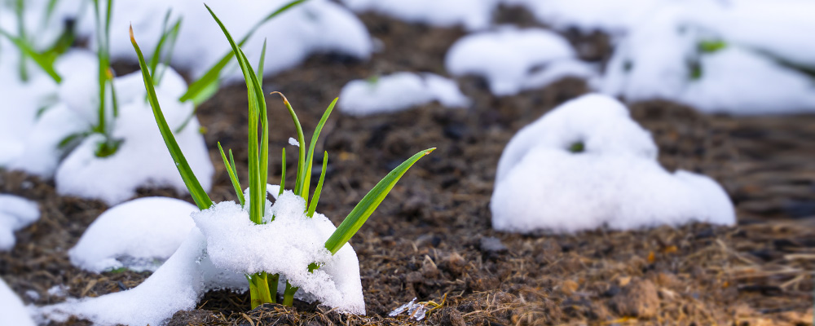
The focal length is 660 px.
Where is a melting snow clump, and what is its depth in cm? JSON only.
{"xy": [595, 175], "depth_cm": 52.9}
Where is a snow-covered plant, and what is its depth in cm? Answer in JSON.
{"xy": [260, 173], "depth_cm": 34.8}
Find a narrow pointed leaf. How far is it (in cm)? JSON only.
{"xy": [169, 138], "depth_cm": 34.7}
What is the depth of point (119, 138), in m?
0.550
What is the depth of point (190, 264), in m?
0.362
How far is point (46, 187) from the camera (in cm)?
57.0
